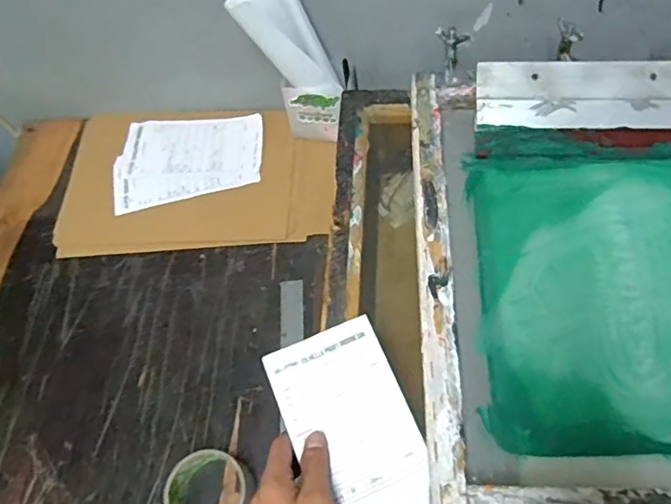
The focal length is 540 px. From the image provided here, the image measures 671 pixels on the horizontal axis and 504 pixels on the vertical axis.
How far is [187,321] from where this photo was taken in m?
0.729

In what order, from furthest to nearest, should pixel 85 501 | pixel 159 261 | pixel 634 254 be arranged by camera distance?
pixel 159 261
pixel 85 501
pixel 634 254

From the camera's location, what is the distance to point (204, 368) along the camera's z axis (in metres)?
0.690

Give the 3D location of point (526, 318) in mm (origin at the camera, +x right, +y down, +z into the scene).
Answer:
(182, 63, 498)

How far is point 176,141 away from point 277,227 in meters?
0.226

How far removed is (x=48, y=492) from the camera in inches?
25.45

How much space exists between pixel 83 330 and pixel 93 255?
0.121m

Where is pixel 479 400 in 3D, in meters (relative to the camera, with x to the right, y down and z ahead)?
(0.129, 0.132, 0.471)

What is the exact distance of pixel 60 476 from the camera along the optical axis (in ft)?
2.147

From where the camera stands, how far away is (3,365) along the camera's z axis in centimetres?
73.7

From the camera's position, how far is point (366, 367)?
19.80 inches

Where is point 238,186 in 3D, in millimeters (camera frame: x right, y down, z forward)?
(-140, -97, 819)

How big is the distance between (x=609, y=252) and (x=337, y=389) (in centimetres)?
29.6

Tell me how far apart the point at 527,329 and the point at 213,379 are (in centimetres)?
38.8

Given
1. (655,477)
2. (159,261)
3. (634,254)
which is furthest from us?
(159,261)

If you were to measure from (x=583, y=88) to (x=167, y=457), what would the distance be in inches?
24.38

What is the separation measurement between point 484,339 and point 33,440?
0.551 metres

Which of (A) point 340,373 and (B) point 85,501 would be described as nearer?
(A) point 340,373

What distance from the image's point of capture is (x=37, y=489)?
65.0 cm

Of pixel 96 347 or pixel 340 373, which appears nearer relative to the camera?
pixel 340 373

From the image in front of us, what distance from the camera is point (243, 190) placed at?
81.7cm

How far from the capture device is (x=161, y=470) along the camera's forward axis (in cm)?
64.2

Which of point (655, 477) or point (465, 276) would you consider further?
point (465, 276)
